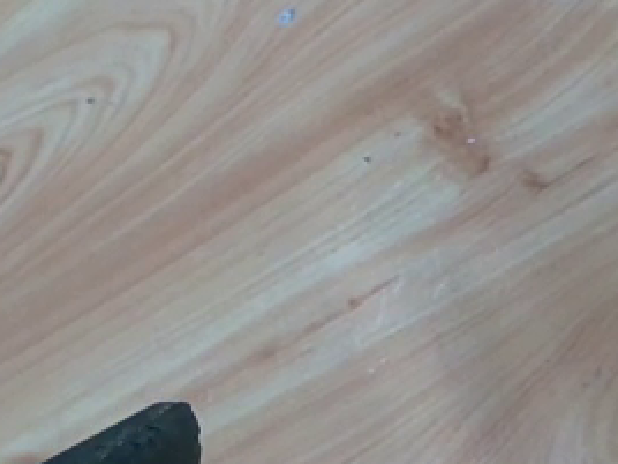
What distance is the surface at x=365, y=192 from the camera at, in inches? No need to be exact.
13 inches

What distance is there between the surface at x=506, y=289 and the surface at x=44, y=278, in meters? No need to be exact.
0.18 meters

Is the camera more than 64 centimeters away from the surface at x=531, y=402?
no

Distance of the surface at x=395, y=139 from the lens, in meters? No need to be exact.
0.32 meters

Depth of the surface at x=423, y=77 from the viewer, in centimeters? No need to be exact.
32 centimeters

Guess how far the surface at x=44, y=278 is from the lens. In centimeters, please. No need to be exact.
37 centimeters

